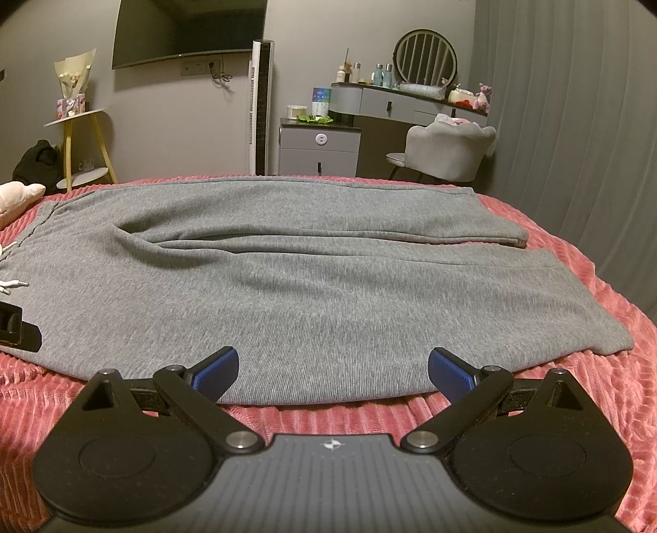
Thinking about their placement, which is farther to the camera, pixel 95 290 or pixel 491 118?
pixel 491 118

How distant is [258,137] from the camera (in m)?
1.55

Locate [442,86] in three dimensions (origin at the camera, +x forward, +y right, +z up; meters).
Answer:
(1.673, 0.737, 1.290)

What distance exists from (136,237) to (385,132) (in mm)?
1526

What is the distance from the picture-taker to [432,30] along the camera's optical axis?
56.44 inches

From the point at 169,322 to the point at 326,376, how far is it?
0.16 metres

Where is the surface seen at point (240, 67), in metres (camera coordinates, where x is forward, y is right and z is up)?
(1.526, -0.573, 1.319)

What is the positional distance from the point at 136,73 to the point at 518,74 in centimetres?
232.1

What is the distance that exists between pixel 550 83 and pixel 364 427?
166.7cm

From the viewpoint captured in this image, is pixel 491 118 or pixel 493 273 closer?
pixel 493 273

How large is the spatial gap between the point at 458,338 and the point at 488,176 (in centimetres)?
168.8

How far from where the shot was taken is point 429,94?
141.8cm

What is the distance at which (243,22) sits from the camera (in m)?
1.29

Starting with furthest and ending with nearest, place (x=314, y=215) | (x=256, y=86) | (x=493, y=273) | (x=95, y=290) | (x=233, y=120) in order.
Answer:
(x=233, y=120)
(x=256, y=86)
(x=314, y=215)
(x=493, y=273)
(x=95, y=290)

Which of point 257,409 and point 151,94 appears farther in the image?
point 151,94

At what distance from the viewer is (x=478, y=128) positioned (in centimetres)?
123.7

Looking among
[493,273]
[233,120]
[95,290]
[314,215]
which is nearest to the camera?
[95,290]

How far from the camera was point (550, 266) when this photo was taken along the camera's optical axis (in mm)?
426

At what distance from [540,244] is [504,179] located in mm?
1193

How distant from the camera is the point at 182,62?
141.1cm

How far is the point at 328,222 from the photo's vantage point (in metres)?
0.46

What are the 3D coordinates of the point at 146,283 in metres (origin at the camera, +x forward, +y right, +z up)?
(0.316, -0.220, -0.006)

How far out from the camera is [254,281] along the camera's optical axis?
0.33 meters
